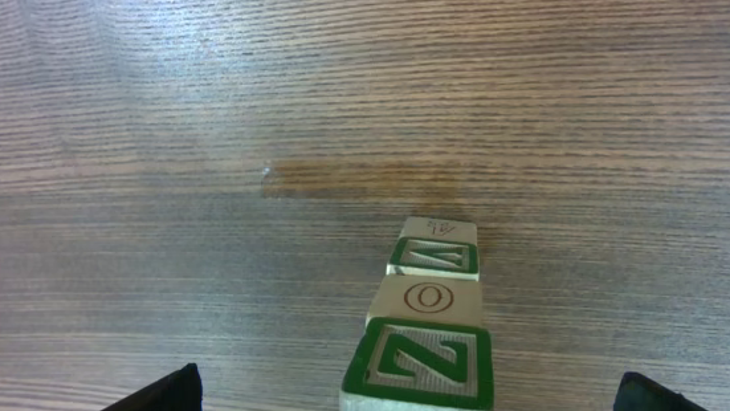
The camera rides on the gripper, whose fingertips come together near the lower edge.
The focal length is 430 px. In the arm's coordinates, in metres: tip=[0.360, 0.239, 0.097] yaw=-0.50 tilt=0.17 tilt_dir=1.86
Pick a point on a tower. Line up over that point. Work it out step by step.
Tower: pixel (419, 362)
Where the gripper would land: (407, 392)
Offset right in the picture ≈ 0.002 m
Offset up in the picture ≈ 0.008 m
Picture right, in the arm's axes = (cos(yaw), sin(yaw)) = (cos(-0.50), sin(-0.50)) = (0.878, -0.479)
Picture up, in the arm's axes = (-sin(yaw), cos(yaw)) = (0.479, 0.878)
Move = offset right · picture right + offset up · picture up = 0.002 · (0.878, -0.479) + 0.008 · (0.479, 0.878) = (0.006, 0.006) m
New position = tip + move = (0.360, 0.239) + (0.006, 0.006) = (0.366, 0.245) m
Length of the move = √(0.006² + 0.006²) = 0.008 m
Lined up before the move (within 0.02 m)? 0.008 < 0.02, so yes
